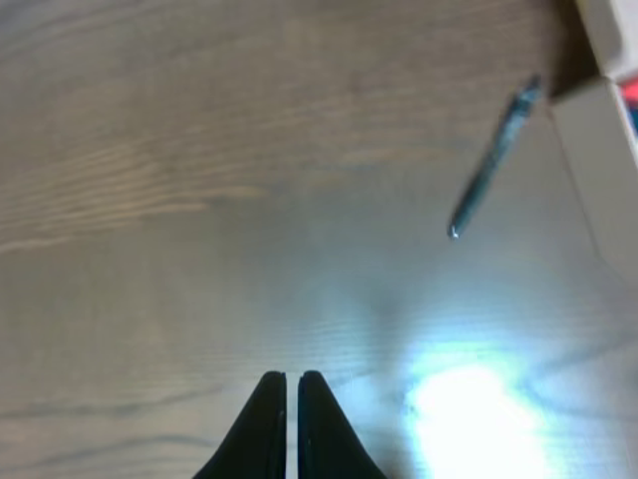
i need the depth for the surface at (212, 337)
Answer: 0.430 m
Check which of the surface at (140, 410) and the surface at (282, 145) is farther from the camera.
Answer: the surface at (140, 410)
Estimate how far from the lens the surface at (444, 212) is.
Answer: 0.379 m
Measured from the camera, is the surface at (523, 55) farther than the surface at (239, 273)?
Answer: no
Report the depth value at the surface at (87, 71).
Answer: 0.411 m
